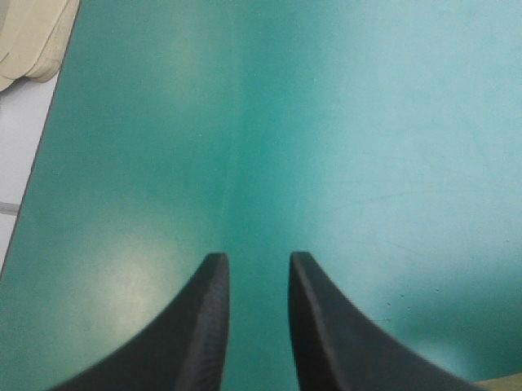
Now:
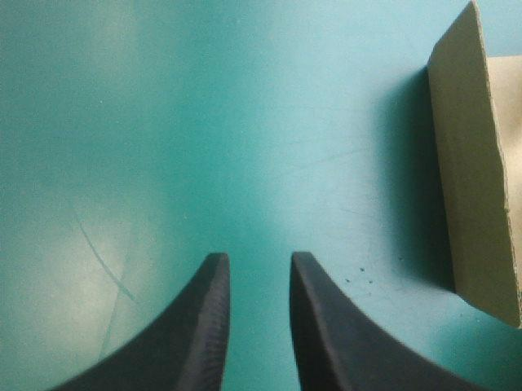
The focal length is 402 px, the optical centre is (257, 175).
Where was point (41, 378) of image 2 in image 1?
hidden
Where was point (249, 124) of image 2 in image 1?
[311, 163]
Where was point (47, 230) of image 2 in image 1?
[146, 233]
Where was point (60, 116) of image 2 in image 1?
[165, 145]
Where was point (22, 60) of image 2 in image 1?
[141, 101]
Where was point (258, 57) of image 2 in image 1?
[322, 111]
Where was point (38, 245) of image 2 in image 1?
[138, 243]
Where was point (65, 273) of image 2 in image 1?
[156, 267]
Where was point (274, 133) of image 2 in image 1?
[330, 173]
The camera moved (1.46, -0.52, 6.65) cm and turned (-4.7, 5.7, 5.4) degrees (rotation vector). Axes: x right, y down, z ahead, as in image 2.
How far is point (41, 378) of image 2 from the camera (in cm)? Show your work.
In image 1: hidden, so can't triangulate
Depth by eye ≈ 25.6 cm
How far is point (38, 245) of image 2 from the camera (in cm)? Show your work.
In image 1: (138, 243)
Lens distortion: small
Corrected for the turn = (138, 243) rotated by (4.7, -5.7, -5.4) degrees = (100, 224)
Disparity in x = 100 - 38 = 62 px
Pixels from centre = 100 - 257 = -157 px
Depth = (focal length × move right - pixels from centre × move ahead) / disparity = (402 × 1.46 - (-157) × 6.65) / 62 = (586.92 - (-1044.05)) / 62 = 1630.97 / 62 = 26.3 cm
